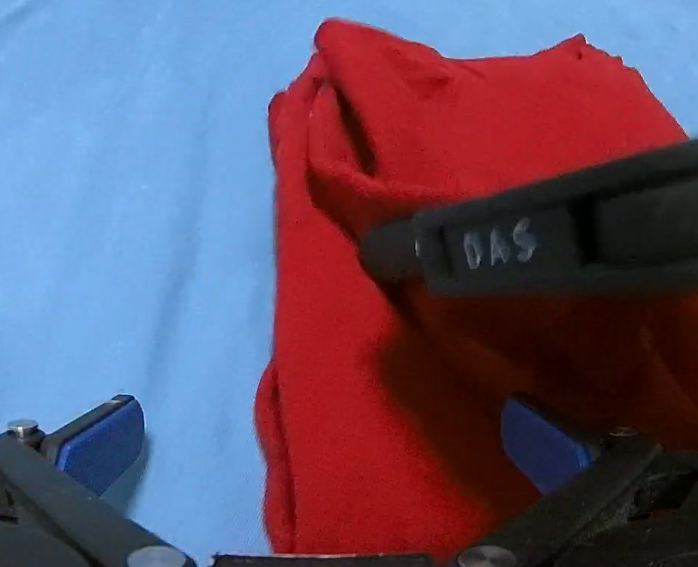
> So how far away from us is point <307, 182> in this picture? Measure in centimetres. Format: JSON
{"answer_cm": 21}
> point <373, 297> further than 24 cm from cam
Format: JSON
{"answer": false}
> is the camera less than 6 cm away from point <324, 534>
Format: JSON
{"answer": false}
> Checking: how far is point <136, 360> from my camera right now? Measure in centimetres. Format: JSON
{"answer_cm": 17}
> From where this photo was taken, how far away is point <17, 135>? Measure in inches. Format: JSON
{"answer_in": 9}
